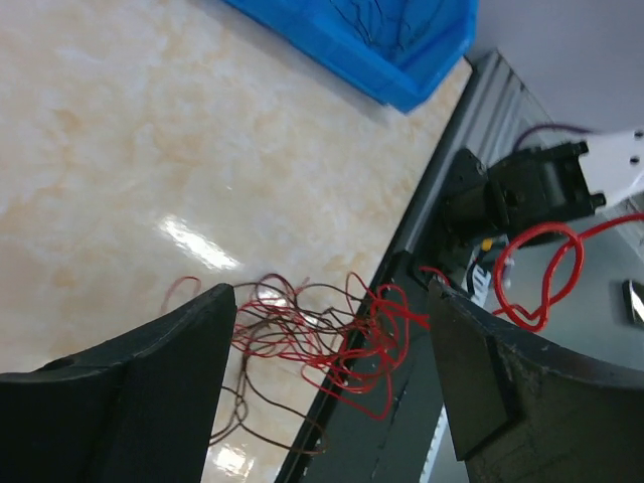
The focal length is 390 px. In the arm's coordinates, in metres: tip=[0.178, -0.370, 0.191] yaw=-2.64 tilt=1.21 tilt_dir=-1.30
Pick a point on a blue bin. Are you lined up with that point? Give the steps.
Blue bin: at (394, 49)
Going straight down, the gripper lands at: (211, 323)
Gap right in the picture ≈ 0.186 m
Gap up in the picture ≈ 0.325 m
Picture right, in the arm's axes = (cos(yaw), sin(yaw)) = (cos(-2.64), sin(-2.64)) = (-0.877, -0.481)
Picture up, in the arm's axes = (-sin(yaw), cos(yaw)) = (0.481, -0.877)
Move = gap right × picture right + gap up × picture up = 0.186 × (-0.877, -0.481) + 0.325 × (0.481, -0.877) = (-0.007, -0.374) m
Target = tip + move = (0.178, -0.370) + (-0.007, -0.374) = (0.171, -0.744) m
Length of the move = √((-0.007)² + (-0.374)²) = 0.374 m
Lined up (within 0.02 m)? 0.374 ≥ 0.02, so no
